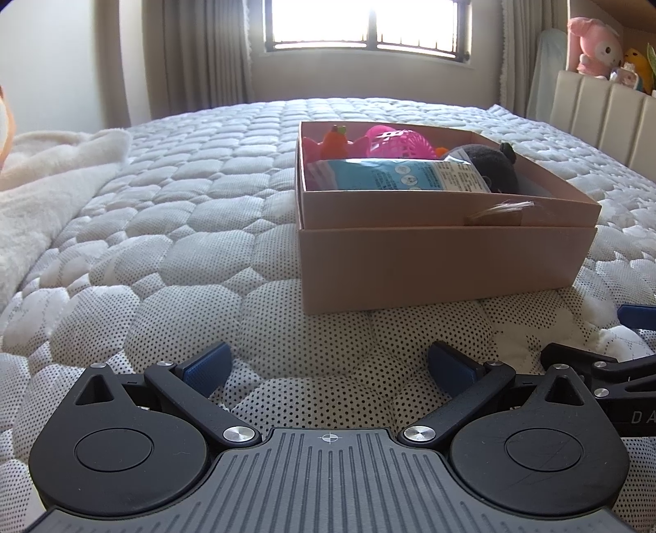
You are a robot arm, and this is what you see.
Q1. The pink perforated ball @ (399, 141) — depth?
A) 20.9 centimetres
B) 32.0 centimetres
A1. A

Q2. Along the viewing direction, how far away is the orange toy @ (334, 141)?
A) 41.2 centimetres
B) 18.8 centimetres
C) 27.8 centimetres
A2. B

Q3. Is the black plush @ (497, 163) less than 50 centimetres out from the lens?
A) No
B) Yes
A3. B

Q4. From this vantage point, how far off is the blue-and-white packet @ (393, 176)?
A) 15.9 centimetres
B) 7.8 centimetres
A4. A

Q5. Is the pink cardboard box @ (446, 262) more distant from the camera than 30 centimetres?
A) Yes
B) No
A5. B

Q6. Depth estimate for the spot at pixel (526, 62), please.
A) 87.3 centimetres
B) 137.7 centimetres
A6. B

Q7. Check which of the spot at pixel (233, 276) and the spot at pixel (224, 381) is farther from the camera.
A) the spot at pixel (224, 381)
B) the spot at pixel (233, 276)
A7. B

Q8. How far is the spot at pixel (353, 331) from where the picture was taken?
A) 7.1 centimetres
B) 32.7 centimetres
C) 15.2 centimetres
D) 3.3 centimetres
A8. C

